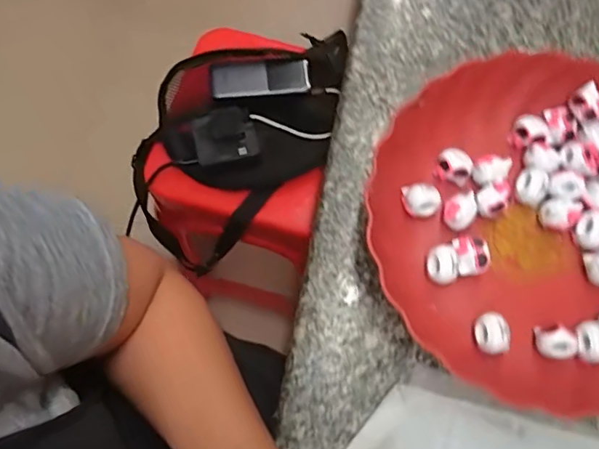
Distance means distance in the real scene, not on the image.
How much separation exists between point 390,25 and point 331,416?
317mm

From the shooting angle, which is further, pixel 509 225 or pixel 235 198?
pixel 235 198

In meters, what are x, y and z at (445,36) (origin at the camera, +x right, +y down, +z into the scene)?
(0.123, -0.157, 0.403)

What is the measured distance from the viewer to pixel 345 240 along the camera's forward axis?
1.130 ft

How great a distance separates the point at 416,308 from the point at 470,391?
0.065m

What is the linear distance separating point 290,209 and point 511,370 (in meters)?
0.373

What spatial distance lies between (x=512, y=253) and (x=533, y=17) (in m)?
0.218

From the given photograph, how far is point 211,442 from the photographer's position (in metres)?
0.269

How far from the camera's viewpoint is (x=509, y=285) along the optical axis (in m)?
0.328

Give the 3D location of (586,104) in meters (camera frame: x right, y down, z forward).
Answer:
(0.206, -0.085, 0.333)

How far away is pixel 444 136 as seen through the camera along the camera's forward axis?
0.353 m

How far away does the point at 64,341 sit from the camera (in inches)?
9.27

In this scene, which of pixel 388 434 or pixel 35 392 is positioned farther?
pixel 388 434

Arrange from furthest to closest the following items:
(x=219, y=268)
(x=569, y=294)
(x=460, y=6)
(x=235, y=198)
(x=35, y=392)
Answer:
(x=219, y=268), (x=235, y=198), (x=460, y=6), (x=569, y=294), (x=35, y=392)

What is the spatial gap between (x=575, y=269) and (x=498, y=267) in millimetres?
54

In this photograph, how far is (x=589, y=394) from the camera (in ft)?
0.950

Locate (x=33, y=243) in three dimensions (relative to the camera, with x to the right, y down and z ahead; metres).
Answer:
(-0.116, 0.009, 0.215)

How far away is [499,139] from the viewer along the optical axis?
36.6 centimetres

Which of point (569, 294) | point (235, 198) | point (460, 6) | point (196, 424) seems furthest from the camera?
point (235, 198)

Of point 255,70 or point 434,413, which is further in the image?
point 255,70

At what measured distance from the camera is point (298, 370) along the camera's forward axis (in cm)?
31.5

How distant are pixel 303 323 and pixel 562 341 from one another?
0.170 metres

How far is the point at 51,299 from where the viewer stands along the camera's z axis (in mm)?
219
